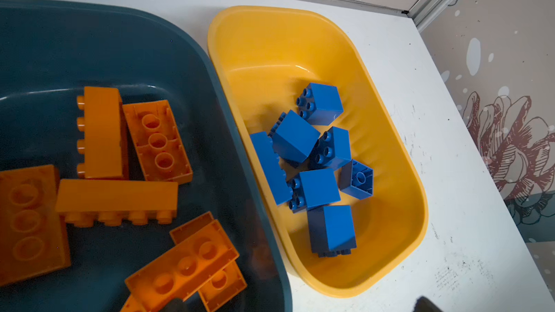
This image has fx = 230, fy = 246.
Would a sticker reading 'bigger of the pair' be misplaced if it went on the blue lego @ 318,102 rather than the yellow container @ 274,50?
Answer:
yes
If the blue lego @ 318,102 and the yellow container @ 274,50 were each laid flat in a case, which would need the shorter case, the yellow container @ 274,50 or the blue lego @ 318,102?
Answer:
the blue lego
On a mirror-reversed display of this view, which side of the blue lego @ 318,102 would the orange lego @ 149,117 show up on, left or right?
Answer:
right
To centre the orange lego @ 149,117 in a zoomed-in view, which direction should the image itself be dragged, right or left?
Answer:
right
